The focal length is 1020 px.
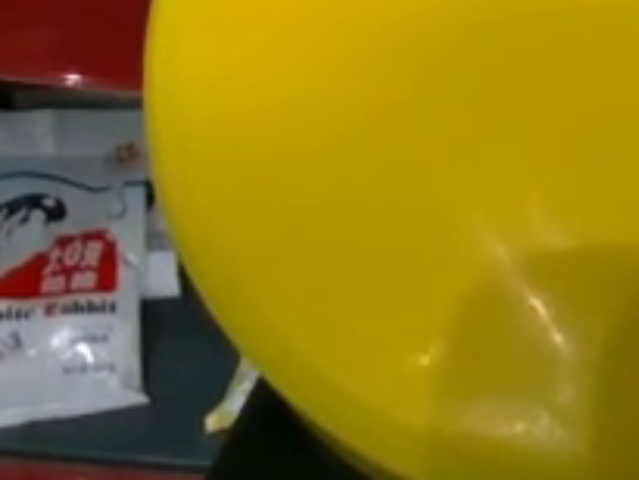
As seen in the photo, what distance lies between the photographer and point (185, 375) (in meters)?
0.712

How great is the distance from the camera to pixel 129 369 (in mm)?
702

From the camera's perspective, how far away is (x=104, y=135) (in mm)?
758

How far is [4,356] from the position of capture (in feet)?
2.297
